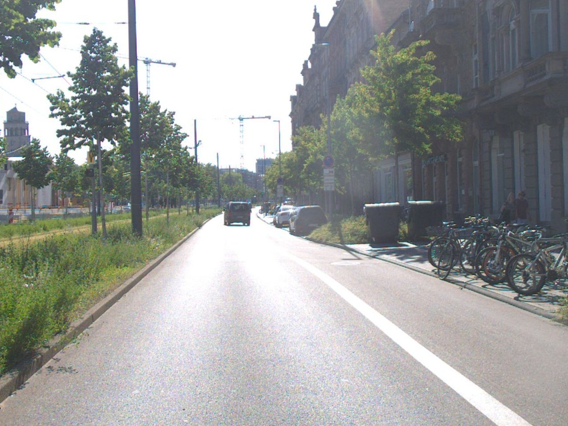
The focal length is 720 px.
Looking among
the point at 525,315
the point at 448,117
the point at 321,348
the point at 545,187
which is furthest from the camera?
the point at 448,117

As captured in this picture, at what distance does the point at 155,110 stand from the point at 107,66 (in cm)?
1005

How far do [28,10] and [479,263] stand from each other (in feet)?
29.9

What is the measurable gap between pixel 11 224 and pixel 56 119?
28.6 metres

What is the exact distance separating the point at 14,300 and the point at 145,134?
2152 cm

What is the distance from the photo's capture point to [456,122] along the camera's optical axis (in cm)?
2789

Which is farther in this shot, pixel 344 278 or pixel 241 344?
pixel 344 278

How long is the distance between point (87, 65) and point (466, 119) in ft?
66.9

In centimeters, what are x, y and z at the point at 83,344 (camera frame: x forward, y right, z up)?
(777, -219, -137)

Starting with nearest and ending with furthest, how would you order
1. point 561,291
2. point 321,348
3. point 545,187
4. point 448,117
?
point 321,348, point 561,291, point 545,187, point 448,117

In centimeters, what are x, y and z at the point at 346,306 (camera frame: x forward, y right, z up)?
(1116, 96, -137)

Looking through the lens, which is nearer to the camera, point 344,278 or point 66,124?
point 344,278

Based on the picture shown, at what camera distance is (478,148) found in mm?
32041

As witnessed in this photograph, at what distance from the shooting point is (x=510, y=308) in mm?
10991

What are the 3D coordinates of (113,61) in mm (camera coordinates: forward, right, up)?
(18583, -4487, 3791)

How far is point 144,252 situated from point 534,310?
1132 centimetres

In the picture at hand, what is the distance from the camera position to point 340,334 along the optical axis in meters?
8.77

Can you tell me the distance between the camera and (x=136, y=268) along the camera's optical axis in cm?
1576

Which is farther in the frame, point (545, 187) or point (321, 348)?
point (545, 187)

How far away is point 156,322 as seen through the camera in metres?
9.42

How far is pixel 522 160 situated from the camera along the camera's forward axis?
1134 inches

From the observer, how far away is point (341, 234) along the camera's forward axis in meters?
28.7

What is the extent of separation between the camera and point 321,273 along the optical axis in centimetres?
1633
